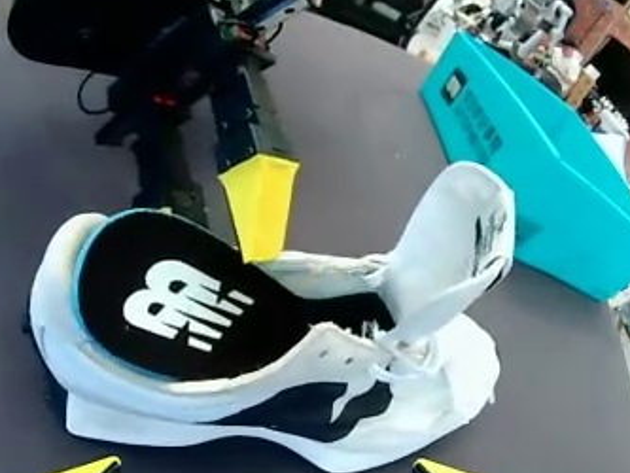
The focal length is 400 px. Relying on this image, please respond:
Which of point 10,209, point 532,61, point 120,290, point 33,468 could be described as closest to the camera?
point 120,290

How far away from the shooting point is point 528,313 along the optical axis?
39.5 centimetres

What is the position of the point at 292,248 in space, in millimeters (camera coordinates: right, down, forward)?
(-18, 10, 314)

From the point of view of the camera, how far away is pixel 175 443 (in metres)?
0.178

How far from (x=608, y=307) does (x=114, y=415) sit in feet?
2.230

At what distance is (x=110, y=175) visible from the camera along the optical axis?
296 mm

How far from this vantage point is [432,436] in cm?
21.7

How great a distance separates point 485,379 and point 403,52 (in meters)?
0.779

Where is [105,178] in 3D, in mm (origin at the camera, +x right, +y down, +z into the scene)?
(-167, -54, 290)

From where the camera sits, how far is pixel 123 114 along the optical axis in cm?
18.4

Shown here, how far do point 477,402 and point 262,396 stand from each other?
0.157 meters

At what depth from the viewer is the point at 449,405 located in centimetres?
20.6

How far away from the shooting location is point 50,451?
15.6 cm

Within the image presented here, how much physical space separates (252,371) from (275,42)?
573mm

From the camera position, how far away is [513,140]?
0.401 m

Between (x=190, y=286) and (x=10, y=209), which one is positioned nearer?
(x=190, y=286)

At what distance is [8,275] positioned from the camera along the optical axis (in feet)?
0.687

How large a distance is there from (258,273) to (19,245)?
194mm

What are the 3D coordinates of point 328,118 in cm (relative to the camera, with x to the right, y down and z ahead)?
(1.8, -14.5, 47.1)

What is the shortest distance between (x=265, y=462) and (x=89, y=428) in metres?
0.103

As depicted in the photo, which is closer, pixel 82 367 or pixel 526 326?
pixel 82 367

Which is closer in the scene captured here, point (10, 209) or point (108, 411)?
point (108, 411)

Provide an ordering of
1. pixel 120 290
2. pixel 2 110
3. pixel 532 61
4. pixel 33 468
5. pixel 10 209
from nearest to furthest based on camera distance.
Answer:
pixel 120 290, pixel 33 468, pixel 10 209, pixel 2 110, pixel 532 61
